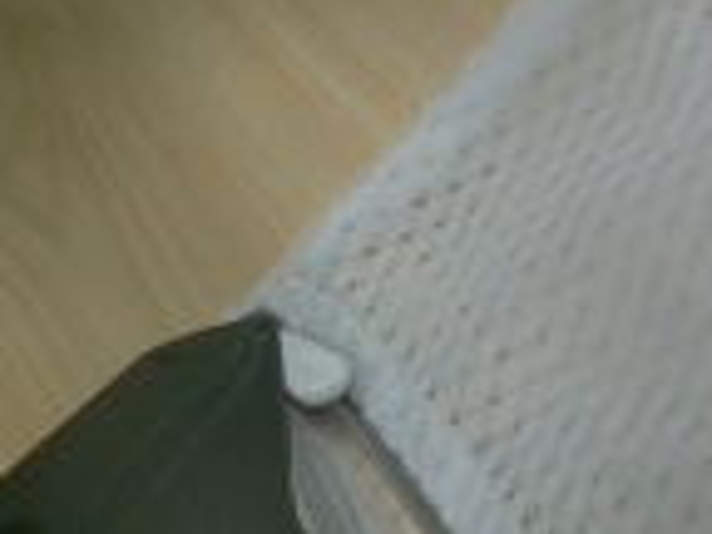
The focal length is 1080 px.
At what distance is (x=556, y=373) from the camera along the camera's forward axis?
17.6cm

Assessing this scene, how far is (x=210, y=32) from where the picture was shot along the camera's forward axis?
273 millimetres

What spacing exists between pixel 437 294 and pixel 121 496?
0.131m

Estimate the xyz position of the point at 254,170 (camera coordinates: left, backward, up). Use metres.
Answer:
(0.020, -0.243, 0.020)

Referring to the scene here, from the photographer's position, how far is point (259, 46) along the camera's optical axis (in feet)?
0.861

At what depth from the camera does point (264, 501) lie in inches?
3.64

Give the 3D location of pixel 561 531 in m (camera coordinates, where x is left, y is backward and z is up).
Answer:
(-0.031, -0.162, -0.041)

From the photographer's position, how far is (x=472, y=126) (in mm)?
208

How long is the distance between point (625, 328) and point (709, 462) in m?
0.028

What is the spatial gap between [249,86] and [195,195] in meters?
0.029

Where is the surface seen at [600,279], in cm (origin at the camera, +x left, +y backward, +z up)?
(-4.1, -17.5, -0.2)

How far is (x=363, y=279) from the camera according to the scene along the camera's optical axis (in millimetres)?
212

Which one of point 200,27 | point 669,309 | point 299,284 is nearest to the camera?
point 669,309

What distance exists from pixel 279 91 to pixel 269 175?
0.075ft

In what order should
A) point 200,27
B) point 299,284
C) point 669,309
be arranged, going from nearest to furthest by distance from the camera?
point 669,309 < point 299,284 < point 200,27

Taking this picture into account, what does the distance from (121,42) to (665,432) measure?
18.4cm

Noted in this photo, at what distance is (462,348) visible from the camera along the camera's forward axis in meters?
0.192

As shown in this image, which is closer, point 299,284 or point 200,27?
point 299,284

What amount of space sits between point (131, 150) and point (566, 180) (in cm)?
11.5

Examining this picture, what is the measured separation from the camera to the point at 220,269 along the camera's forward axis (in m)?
0.233

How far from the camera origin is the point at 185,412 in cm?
8.3
